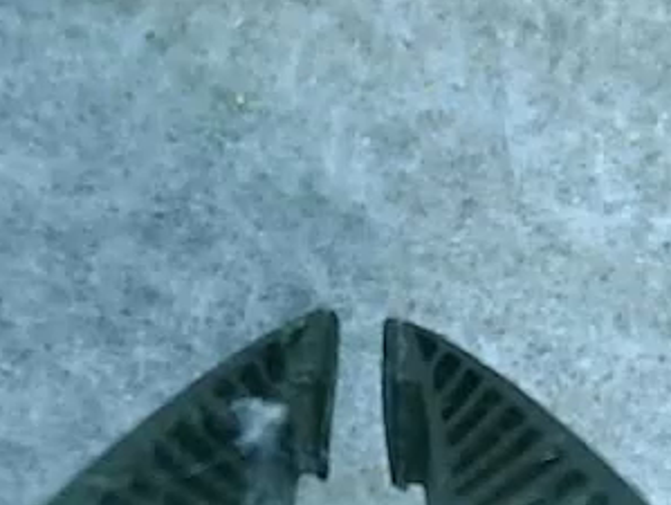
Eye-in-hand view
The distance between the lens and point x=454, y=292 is 5.3 inches.
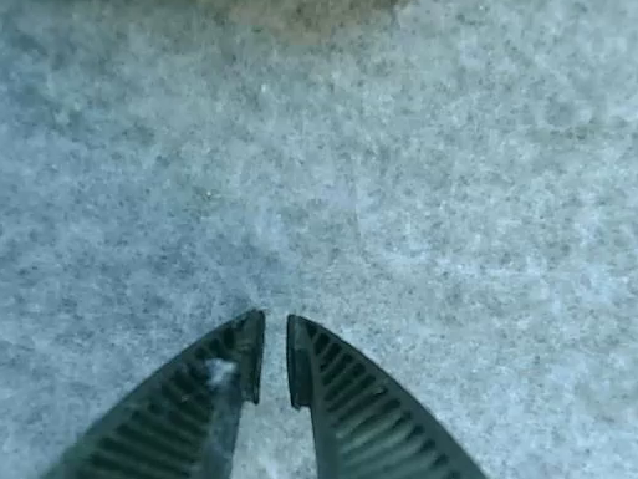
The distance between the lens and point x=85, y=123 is 5.2 inches.
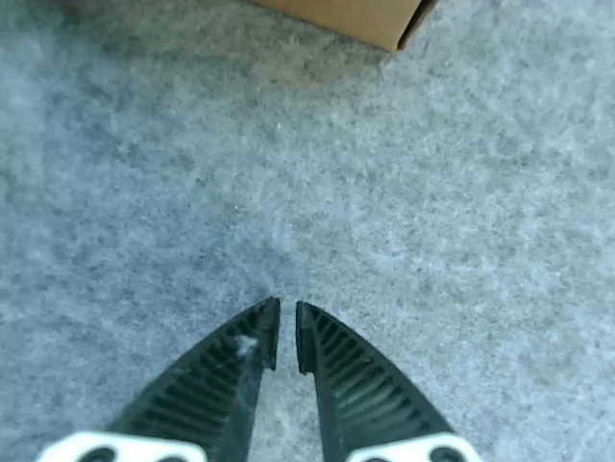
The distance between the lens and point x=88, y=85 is 5.2 inches.
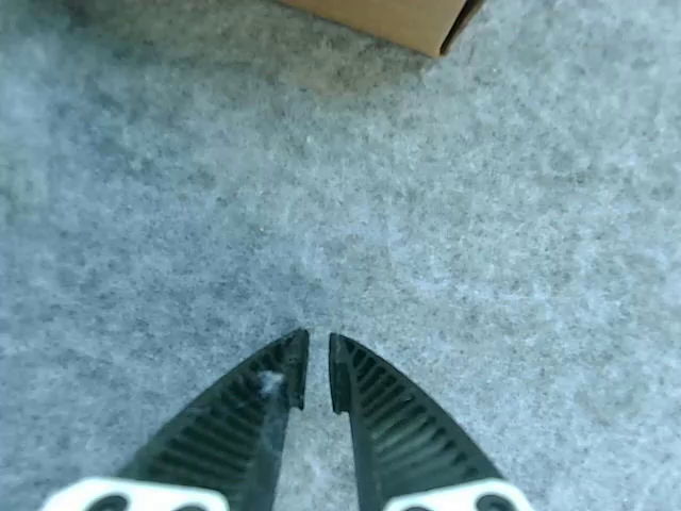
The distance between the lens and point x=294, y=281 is 5.3 inches.
